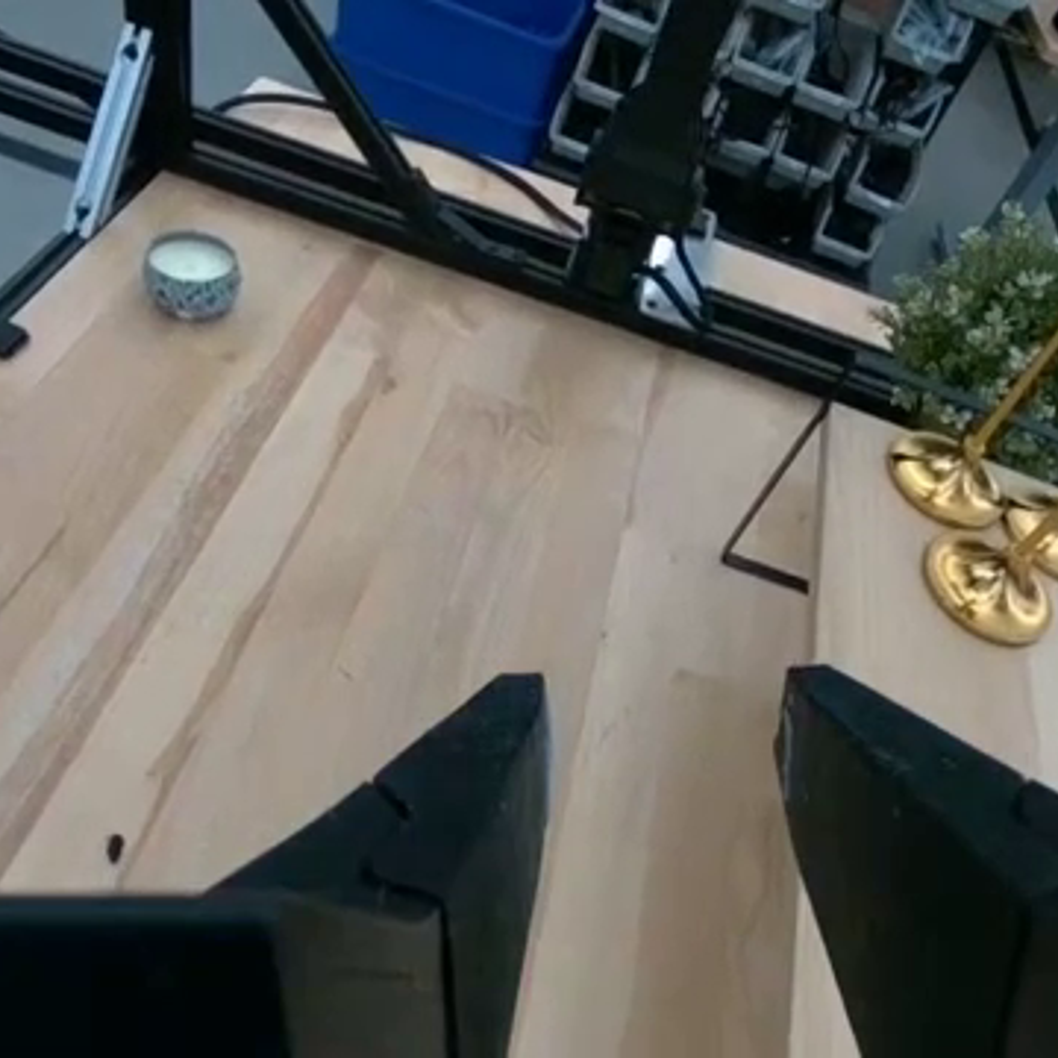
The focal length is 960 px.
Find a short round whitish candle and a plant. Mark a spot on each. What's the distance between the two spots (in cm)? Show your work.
Short round whitish candle: at (192, 274), depth ≈ 63.4 cm
Plant: at (977, 312), depth ≈ 60.8 cm
Offset across the image ≈ 51.4 cm
Depth offset = 63.4 - 60.8 = 2.6 cm
Total distance = √(offset across the image² + depth offset²) = √(51.4² + 2.6²) = 51.5 cm
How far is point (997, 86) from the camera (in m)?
3.88
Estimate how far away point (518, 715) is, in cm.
8.8
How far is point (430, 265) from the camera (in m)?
0.77
